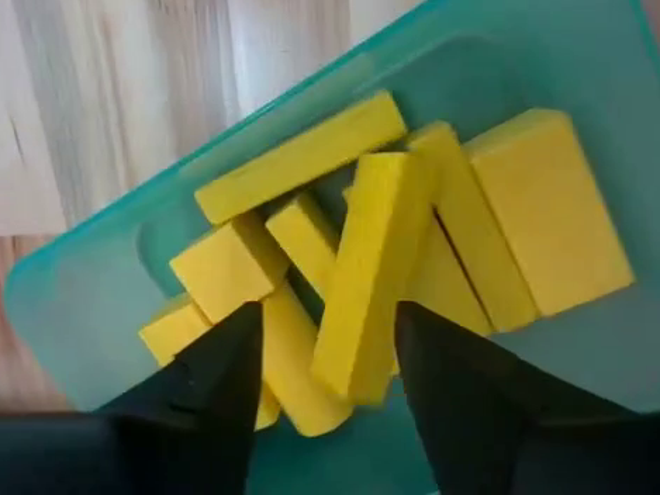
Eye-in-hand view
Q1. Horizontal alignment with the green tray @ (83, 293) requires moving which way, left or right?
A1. Left.

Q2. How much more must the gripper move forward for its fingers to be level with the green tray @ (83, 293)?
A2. Approximately 10.3 cm.

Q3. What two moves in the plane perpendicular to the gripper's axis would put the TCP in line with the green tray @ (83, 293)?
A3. Left: 10.8 cm; down: 4.1 cm.

